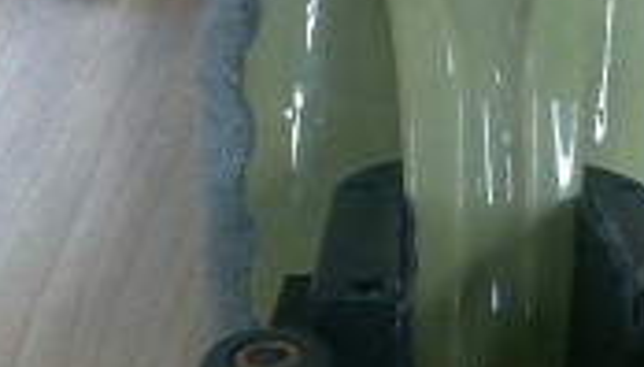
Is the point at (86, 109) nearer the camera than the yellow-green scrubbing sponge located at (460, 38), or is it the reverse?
the yellow-green scrubbing sponge located at (460, 38)
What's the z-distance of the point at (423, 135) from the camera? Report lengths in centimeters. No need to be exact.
approx. 9 centimeters
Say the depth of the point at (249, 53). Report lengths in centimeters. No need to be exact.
approx. 12 centimeters
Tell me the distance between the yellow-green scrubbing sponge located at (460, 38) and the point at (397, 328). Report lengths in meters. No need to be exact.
approx. 0.04 meters
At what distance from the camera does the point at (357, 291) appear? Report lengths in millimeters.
approx. 77 millimeters
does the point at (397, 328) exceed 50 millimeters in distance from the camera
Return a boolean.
true
